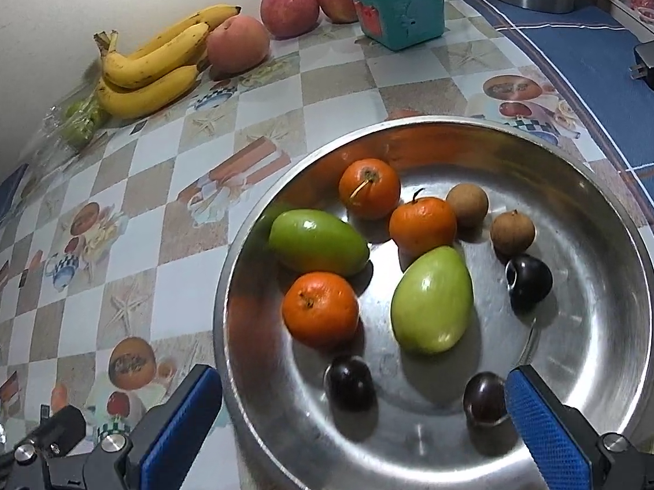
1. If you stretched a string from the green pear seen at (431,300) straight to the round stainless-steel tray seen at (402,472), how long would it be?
0.088 m
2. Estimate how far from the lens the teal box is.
0.266 m
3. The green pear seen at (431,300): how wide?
0.038 m
